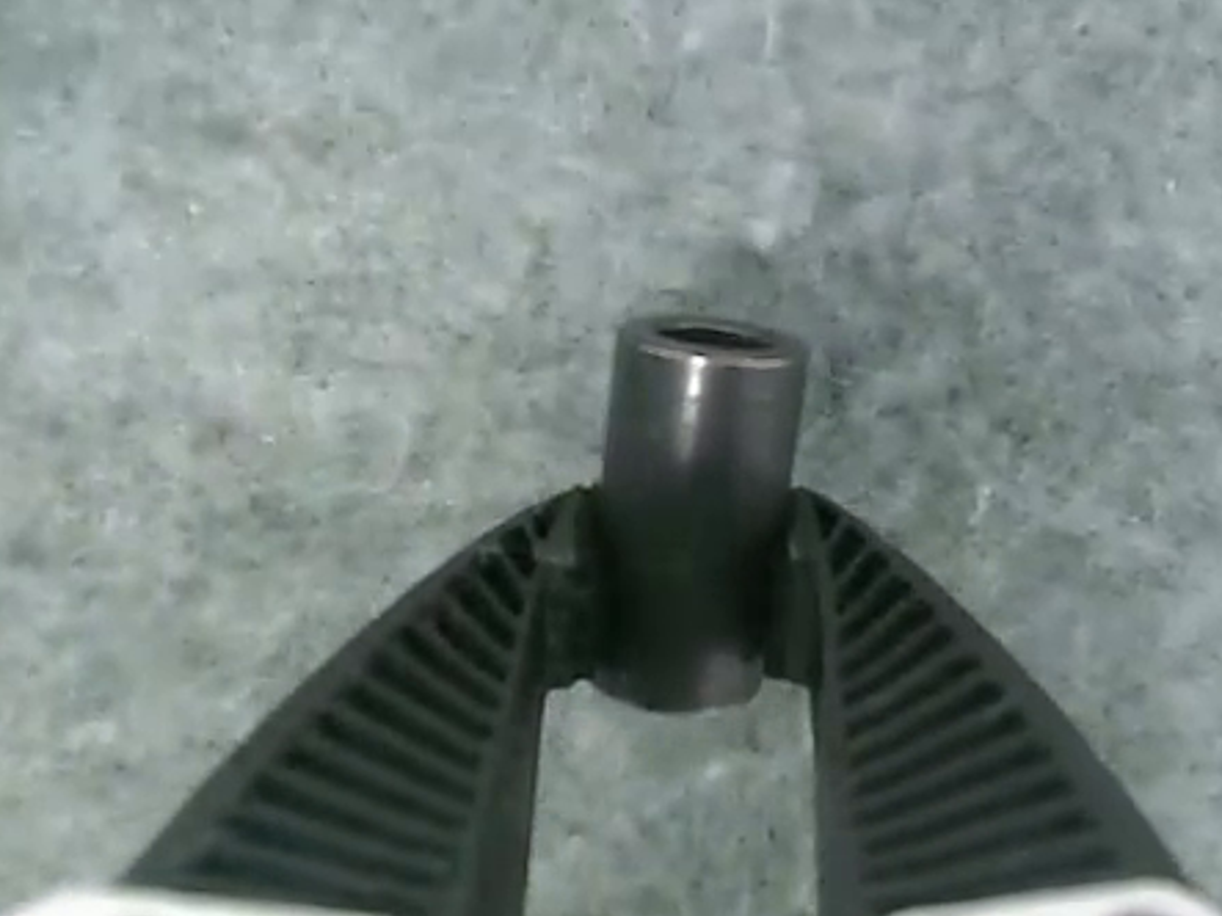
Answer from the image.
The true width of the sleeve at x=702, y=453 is 0.019 m.
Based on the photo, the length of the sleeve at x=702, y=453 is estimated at 0.040 m.
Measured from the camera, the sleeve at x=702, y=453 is 0.120 m away.
